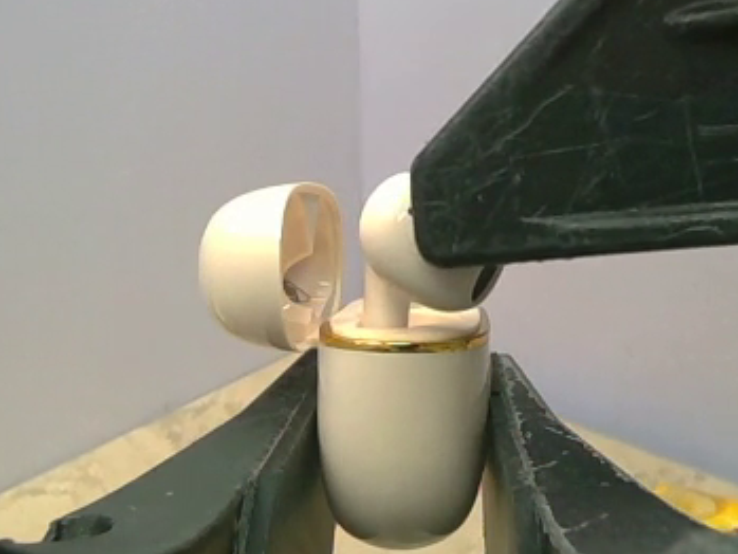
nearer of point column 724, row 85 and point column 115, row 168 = point column 724, row 85
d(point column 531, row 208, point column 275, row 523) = 4 cm
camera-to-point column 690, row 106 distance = 8 cm
